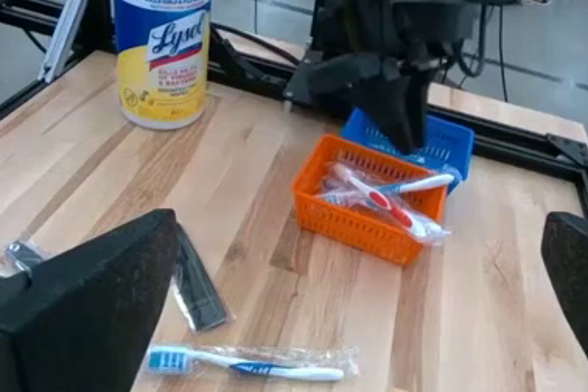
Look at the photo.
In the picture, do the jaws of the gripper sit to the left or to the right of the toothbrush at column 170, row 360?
Right.

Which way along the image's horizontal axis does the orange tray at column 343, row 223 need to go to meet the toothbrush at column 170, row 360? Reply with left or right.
Left.

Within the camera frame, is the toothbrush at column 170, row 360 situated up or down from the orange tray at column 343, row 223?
Down.

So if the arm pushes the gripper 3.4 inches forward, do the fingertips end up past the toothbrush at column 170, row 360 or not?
No.

